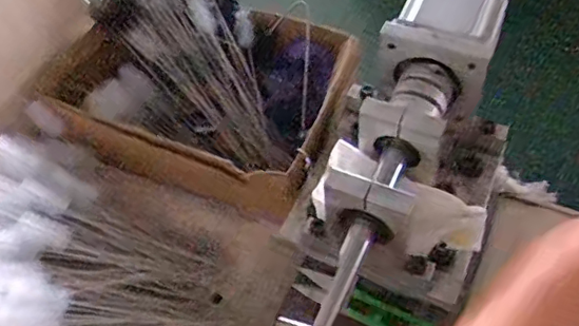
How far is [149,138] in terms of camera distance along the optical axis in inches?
21.45

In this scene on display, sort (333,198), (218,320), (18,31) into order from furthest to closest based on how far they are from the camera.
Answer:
1. (18,31)
2. (218,320)
3. (333,198)

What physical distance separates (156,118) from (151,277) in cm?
17.1

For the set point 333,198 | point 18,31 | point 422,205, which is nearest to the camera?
point 333,198

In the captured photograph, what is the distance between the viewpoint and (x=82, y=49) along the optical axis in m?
0.618

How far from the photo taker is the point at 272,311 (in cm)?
54.8

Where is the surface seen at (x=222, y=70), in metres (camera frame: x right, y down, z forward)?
(-0.069, -0.096, 0.606)

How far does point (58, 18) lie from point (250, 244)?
12.13 inches

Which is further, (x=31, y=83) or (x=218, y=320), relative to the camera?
(x=31, y=83)

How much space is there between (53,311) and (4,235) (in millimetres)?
72

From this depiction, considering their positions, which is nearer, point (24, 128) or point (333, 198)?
point (333, 198)

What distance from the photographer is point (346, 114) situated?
0.559 metres

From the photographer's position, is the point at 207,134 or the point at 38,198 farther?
the point at 207,134

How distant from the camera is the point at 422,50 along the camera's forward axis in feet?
1.506

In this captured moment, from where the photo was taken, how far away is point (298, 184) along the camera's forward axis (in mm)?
502

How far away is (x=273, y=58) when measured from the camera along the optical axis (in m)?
0.609

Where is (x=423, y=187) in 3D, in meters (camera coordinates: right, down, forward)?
(0.102, 0.018, 0.452)

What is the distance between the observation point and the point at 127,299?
1.603ft

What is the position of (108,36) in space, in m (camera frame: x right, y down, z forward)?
(-0.190, -0.132, 0.614)

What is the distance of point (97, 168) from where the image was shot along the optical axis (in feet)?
1.946

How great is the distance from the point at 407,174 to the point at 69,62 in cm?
37.6

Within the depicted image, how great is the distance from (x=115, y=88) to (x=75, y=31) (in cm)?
7.8

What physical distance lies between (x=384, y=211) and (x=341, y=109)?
188 millimetres
